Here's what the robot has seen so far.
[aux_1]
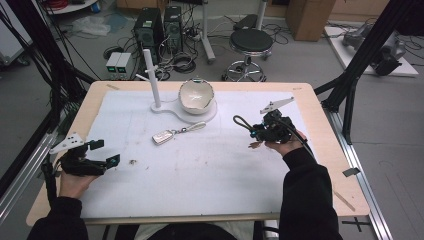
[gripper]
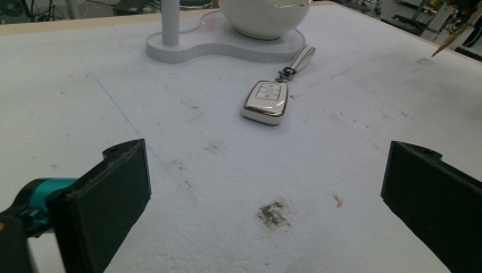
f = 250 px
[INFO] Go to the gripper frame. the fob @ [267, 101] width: 0.037 metres
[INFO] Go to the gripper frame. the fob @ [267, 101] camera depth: 0.239 metres
